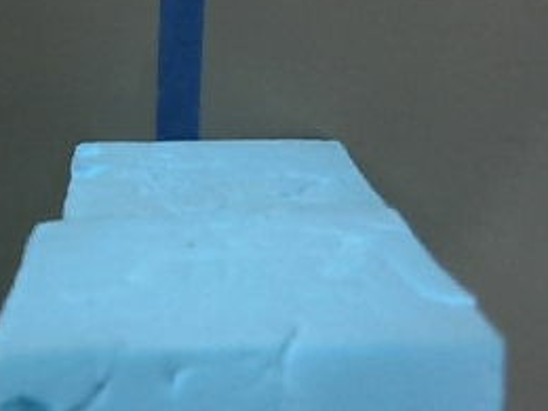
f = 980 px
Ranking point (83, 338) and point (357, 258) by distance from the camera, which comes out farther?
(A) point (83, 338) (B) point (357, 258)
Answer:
(B) point (357, 258)
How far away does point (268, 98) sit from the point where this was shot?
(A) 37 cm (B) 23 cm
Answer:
(B) 23 cm
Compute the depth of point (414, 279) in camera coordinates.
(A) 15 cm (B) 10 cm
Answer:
(A) 15 cm
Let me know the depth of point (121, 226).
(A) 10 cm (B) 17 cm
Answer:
(B) 17 cm
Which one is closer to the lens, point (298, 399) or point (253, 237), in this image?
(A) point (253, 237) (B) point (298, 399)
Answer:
(B) point (298, 399)
